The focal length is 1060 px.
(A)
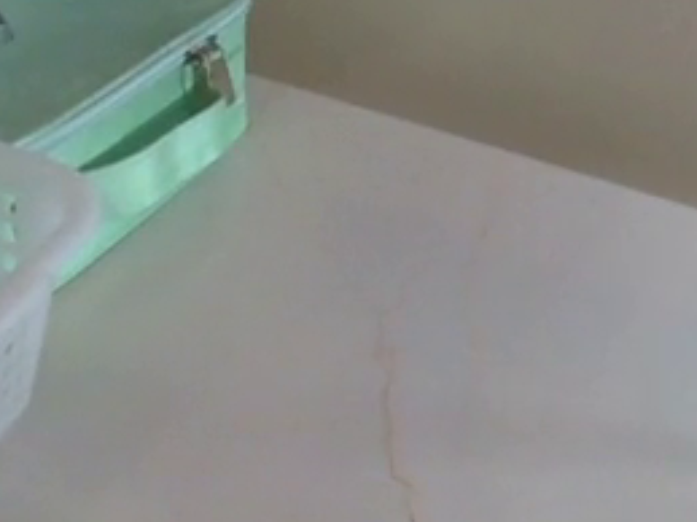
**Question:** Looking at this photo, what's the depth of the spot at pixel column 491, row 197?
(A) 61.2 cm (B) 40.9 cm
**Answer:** A

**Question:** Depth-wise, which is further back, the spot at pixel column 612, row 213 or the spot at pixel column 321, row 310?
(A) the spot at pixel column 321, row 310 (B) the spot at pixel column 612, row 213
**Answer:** B

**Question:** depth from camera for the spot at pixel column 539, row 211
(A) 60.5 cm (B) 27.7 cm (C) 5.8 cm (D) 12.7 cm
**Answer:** A

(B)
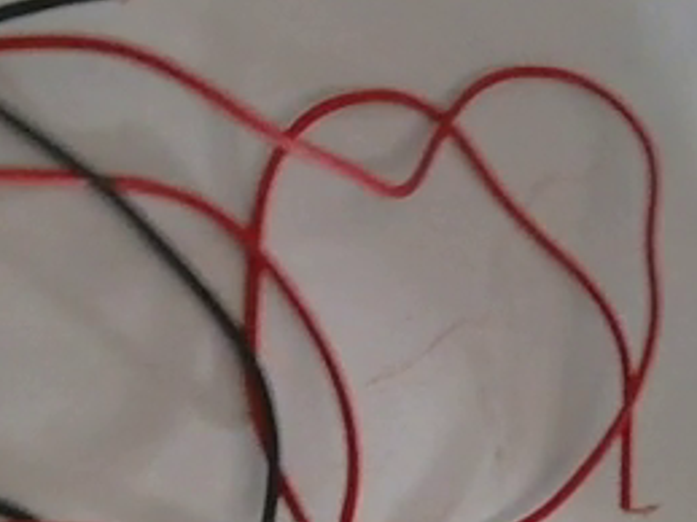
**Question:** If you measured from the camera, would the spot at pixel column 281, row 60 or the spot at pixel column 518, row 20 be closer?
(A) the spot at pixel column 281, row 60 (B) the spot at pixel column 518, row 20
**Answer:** A

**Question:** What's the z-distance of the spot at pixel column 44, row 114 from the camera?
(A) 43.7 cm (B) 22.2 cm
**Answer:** B

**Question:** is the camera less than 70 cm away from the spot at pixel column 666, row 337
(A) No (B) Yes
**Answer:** B

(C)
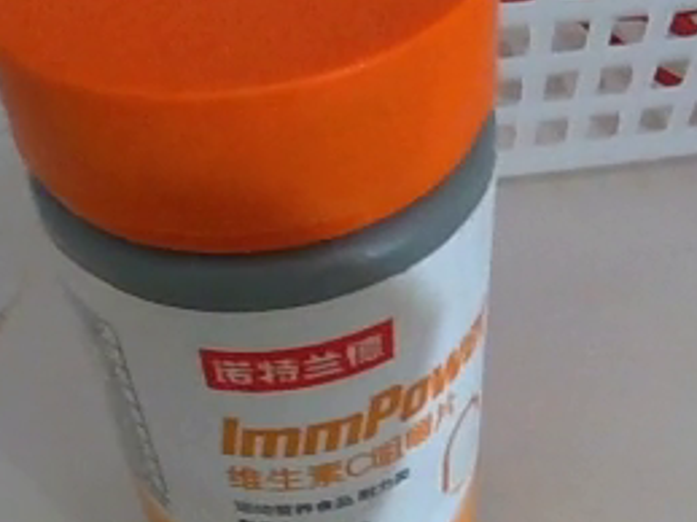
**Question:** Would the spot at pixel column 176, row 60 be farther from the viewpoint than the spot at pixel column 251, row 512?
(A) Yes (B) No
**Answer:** B

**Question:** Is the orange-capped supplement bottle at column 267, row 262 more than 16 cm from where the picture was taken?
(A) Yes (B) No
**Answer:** B

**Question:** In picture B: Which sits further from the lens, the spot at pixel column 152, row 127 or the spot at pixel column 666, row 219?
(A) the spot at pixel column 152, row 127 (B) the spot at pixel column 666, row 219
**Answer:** B

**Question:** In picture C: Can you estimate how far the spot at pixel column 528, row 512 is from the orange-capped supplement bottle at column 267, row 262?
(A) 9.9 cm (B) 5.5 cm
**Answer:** A

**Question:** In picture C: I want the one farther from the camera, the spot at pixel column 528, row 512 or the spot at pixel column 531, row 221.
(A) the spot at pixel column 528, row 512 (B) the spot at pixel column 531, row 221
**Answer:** B

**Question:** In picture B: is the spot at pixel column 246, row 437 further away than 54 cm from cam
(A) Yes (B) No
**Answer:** B

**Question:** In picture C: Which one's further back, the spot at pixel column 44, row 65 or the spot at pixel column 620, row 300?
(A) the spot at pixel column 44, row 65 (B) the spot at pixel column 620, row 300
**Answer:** B

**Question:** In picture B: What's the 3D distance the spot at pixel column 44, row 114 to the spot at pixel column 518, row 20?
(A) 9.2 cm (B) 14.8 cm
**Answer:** B

